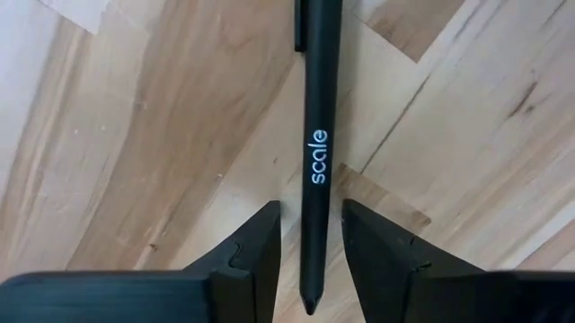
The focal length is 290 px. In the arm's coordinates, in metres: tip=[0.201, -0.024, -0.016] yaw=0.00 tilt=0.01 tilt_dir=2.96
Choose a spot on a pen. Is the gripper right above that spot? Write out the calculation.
Pen: at (316, 152)
Going straight down, the gripper lands at: (316, 214)
Error right in the image ≈ -0.002 m
Error up in the image ≈ 0.027 m
Image right, in the arm's axes = (cos(yaw), sin(yaw)) = (cos(0.00), sin(0.00)) = (1.000, 0.000)
Image up, in the arm's axes = (-sin(yaw), cos(yaw)) = (0.000, 1.000)
Move = error right · image right + error up · image up = -0.002 · (1.000, 0.000) + 0.027 · (0.000, 1.000) = (-0.002, 0.027) m
Goal = tip + move = (0.201, -0.024) + (-0.002, 0.027) = (0.199, 0.003) m
Distance to move = √((-0.002)² + 0.027²) = 0.027 m
Lined up (within 0.02 m)? 0.027 ≥ 0.02, so no
